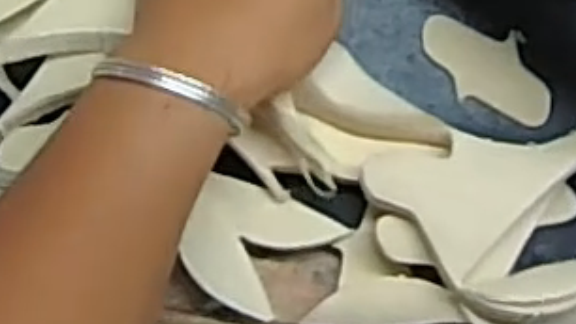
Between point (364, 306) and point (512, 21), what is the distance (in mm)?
159

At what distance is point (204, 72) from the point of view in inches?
15.66

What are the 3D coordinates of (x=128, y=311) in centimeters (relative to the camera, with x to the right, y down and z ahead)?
(-5.7, 5.3, 37.9)

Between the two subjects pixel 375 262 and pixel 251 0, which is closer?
pixel 251 0

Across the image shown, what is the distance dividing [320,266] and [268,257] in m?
0.025

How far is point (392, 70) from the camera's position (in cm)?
50.5

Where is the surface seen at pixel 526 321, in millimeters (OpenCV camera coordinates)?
(100, 67, 447)

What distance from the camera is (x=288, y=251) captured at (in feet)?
1.591

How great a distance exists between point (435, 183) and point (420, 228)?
22 mm

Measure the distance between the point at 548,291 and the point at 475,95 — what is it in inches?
4.04

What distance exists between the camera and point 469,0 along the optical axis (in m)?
0.512

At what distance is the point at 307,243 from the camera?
1.552 ft

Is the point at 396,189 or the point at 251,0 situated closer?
the point at 251,0

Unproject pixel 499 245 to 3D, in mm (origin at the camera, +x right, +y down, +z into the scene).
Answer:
(90, 36, 450)

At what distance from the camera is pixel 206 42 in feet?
1.316

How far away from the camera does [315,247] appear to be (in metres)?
0.476

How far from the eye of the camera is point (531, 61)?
504 millimetres

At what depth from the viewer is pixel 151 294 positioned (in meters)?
0.393

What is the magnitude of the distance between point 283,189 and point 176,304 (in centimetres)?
7.0
